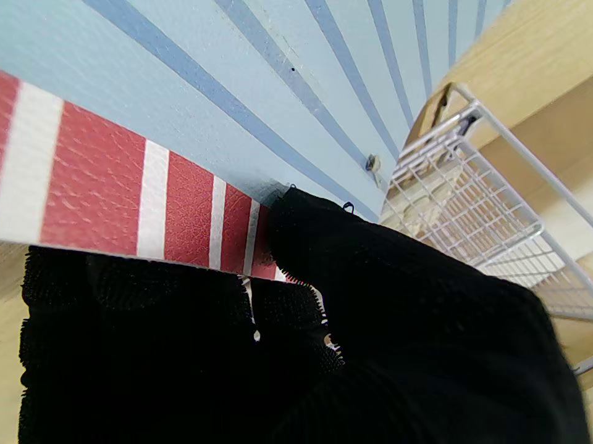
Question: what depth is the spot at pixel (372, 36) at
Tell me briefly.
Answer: Somewhere near 0.129m.

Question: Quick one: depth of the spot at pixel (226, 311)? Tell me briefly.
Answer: The depth is 0.094m.

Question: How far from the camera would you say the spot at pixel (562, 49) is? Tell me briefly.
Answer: 0.304m from the camera.

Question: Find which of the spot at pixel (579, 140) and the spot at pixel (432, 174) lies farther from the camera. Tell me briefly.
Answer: the spot at pixel (579, 140)

